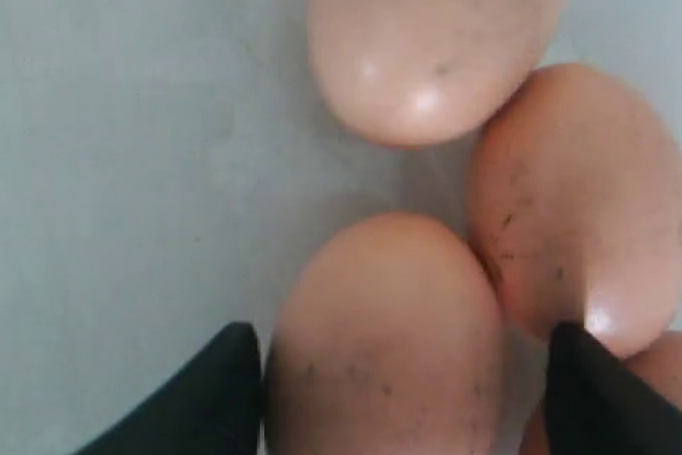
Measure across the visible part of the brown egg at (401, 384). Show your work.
True span: about 3.7 cm
Edges: (267, 384), (502, 384)
Apparent span = 502 - 267 = 235 px
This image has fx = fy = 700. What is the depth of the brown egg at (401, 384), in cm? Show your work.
Distance from the camera = focal length * true span / apparent span = 700 * 3.7 / 235 = 11.0 cm
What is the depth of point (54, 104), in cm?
12.9
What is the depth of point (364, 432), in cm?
10.0
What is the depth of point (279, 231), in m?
0.143
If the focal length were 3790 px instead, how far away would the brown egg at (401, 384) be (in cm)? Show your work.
Distance from the camera = focal length * true span / apparent span = 3790 * 3.7 / 235 = 59.7 cm
